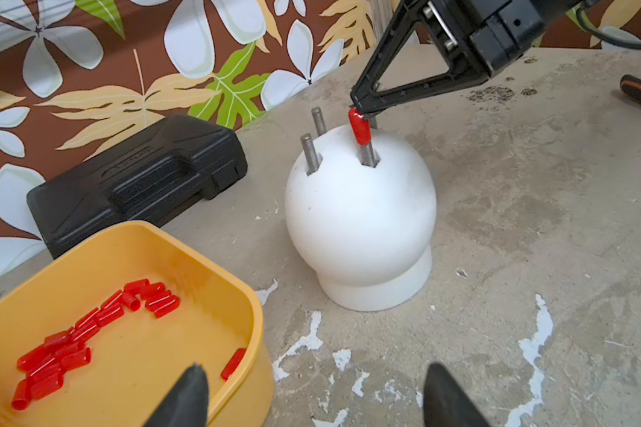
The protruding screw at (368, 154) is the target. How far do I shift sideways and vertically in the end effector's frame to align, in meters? Right 0.03 meters and down 0.03 meters.
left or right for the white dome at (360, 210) Right.
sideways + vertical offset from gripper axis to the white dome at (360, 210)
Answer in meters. Right 0.03 meters and down 0.06 meters.
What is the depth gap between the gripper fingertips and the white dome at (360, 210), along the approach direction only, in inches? 6 inches.
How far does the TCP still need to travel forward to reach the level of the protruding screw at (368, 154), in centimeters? 18 centimeters.
